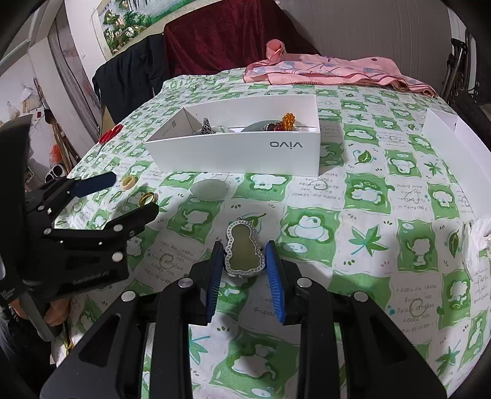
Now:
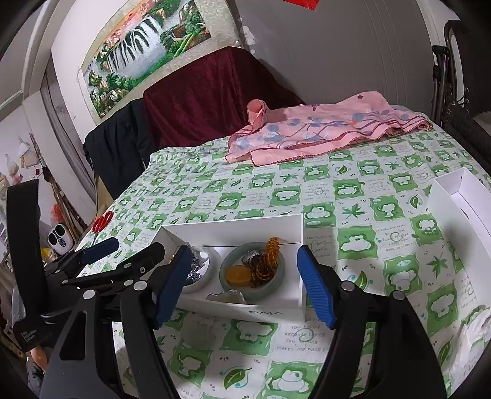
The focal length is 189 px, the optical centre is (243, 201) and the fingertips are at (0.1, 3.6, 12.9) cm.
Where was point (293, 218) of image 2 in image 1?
[308, 98]
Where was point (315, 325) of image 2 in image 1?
[328, 179]
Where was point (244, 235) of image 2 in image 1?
[260, 114]
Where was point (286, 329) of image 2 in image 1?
[301, 180]
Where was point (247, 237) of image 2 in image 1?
[263, 117]
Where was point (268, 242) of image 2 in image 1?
[285, 115]
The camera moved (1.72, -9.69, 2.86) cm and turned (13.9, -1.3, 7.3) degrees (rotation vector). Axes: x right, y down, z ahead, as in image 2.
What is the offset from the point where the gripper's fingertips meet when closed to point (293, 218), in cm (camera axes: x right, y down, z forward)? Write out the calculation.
In image 1: (308, 98)
Lens distortion: too large to triangulate
Depth by eye ≈ 17.9 cm
Right of the camera ≈ 4.9 cm
Down from the camera ≈ 1.7 cm
From the fingertips = (right, down, depth) - fingertips = (4.9, 1.7, 17.9) - (0.1, 3.6, 12.9) = (4.8, -1.9, 5.0) cm
Between the fingers? no
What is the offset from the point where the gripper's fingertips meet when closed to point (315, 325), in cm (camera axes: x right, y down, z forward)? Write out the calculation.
In image 1: (328, 179)
Lens distortion: too large to triangulate
Depth by eye ≈ 12.5 cm
Right of the camera ≈ 6.0 cm
Down from the camera ≈ 10.5 cm
From the fingertips = (right, down, depth) - fingertips = (6.0, 10.5, 12.5) - (0.1, 3.6, 12.9) = (5.9, 6.9, -0.4) cm
Between the fingers? no
